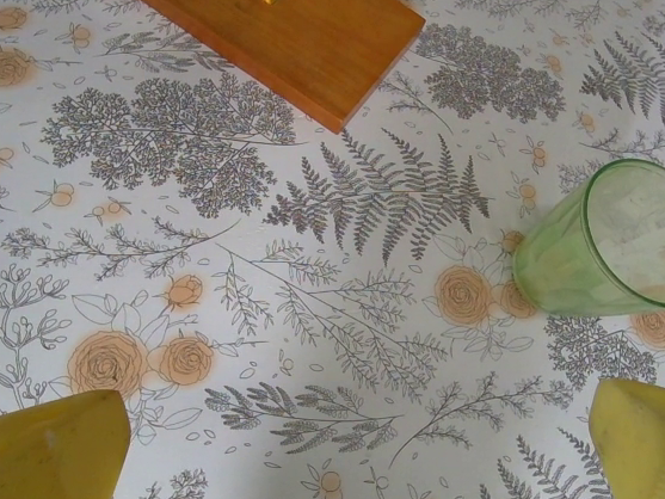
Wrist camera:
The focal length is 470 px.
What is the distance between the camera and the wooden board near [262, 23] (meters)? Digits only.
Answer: 0.324
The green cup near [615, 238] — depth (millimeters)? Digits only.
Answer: 292
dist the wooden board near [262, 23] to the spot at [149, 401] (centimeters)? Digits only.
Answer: 25.6
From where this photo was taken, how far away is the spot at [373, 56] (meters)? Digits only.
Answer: 0.331
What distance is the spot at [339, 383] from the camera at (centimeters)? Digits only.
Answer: 27.6
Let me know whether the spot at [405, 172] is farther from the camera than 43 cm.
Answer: no
